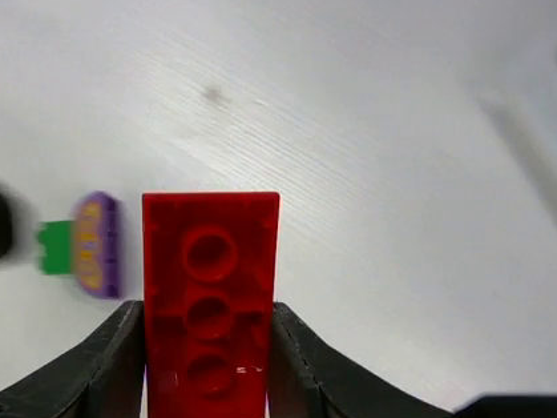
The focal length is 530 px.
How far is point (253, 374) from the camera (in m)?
0.131
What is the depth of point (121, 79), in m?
0.345
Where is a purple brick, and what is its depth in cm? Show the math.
Position in the image: (97, 212)
Opposite edges: (95, 192), (97, 297)
Size in pixels = √((97 − 95)² + (297 − 192)²) = 105 px
True size ≈ 6.1 cm
Depth = focal length × true size ÷ size in pixels = 530 × 6.1 ÷ 105 = 30.8 cm
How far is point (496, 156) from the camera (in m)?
0.297
